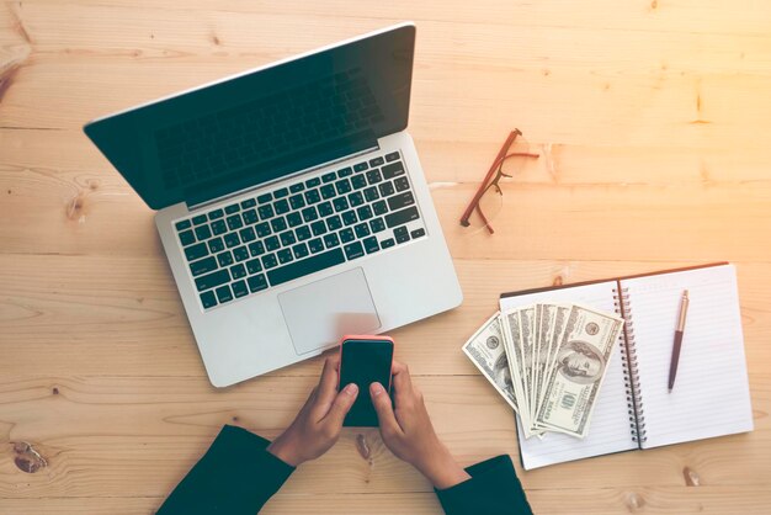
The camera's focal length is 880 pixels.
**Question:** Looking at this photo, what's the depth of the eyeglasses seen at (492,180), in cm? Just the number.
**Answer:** 107.0

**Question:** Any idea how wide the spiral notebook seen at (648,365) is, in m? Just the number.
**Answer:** 0.332

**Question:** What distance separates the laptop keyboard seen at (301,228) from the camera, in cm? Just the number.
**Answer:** 100.3

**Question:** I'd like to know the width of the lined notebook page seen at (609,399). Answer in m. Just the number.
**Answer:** 0.132

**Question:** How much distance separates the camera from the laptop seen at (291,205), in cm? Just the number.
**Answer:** 100.3

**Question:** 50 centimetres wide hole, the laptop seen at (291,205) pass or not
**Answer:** Yes

